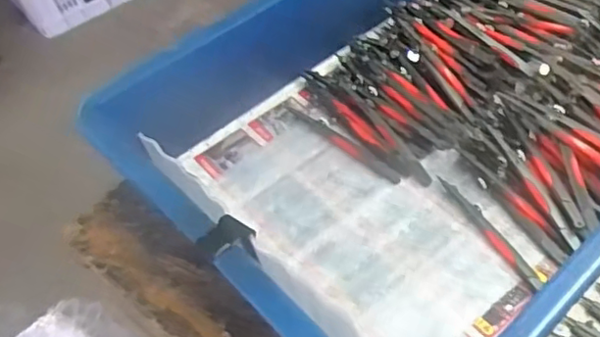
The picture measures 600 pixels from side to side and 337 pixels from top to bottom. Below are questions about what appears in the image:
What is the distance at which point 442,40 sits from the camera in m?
0.445

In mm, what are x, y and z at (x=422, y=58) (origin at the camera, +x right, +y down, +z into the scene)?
(90, -80, 450)

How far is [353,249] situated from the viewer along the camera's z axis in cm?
37.9

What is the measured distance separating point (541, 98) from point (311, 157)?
0.160 metres

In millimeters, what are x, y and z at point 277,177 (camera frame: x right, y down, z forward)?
(-12, 6, 426)

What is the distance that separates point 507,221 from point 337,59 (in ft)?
0.608

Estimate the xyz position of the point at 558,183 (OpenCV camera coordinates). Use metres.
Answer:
(0.155, 0.009, 0.361)

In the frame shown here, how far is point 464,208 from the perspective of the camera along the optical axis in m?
0.382

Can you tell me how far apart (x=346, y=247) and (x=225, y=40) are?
0.164 meters

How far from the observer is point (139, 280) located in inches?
15.62

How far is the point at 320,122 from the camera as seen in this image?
44.7cm

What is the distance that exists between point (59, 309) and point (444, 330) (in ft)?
1.137

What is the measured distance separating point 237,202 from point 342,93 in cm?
10.7

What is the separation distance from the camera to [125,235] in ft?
1.377

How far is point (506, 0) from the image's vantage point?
1.532 feet

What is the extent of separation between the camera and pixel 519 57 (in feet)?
1.463

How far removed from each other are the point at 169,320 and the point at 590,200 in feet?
0.831

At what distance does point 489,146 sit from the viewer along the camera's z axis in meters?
0.393
